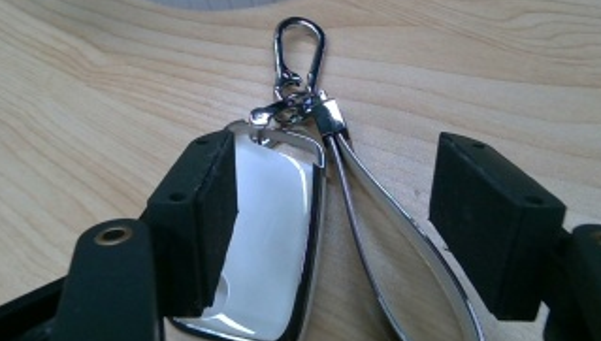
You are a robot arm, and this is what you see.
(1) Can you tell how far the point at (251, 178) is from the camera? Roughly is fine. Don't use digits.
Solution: Thirteen centimetres.
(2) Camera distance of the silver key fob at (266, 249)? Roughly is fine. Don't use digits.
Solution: Eleven centimetres.
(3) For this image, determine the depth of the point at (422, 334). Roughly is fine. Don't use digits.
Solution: Twelve centimetres.
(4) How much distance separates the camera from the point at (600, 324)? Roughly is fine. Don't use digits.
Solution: Six centimetres.
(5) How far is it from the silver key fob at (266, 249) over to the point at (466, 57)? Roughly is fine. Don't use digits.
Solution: Eleven centimetres.
